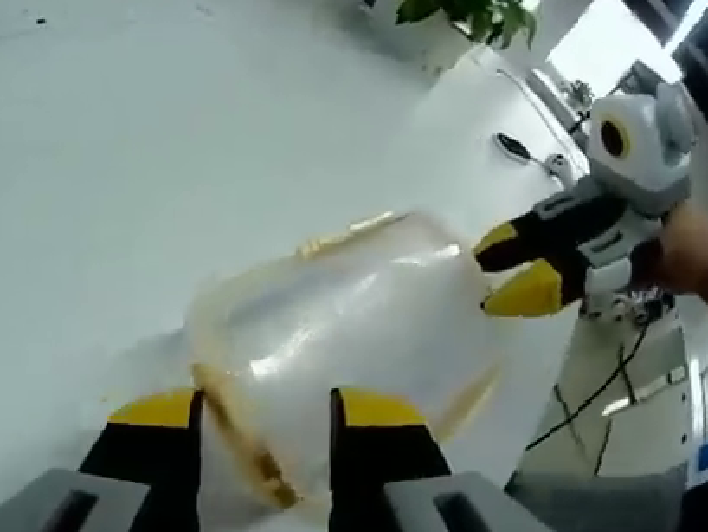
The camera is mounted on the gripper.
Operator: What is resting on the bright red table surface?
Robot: The table surface is white rather than red, and a translucent object with tan edges rests on it.
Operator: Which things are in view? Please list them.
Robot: Two grippers, a translucent object with tan edges, a white table, green leaves, a dark cable and part of a hand or arm.
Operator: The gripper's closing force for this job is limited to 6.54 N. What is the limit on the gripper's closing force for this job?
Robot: The closing force is limited to 6.54 N.
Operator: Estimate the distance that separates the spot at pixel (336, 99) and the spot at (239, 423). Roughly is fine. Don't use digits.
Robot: thirty-six centimetres
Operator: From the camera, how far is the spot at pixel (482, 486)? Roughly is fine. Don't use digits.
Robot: six centimetres
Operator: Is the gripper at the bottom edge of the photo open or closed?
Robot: The gripper is open, with a clear gap between its two fingers.
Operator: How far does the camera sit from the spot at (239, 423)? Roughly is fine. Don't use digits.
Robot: eleven centimetres
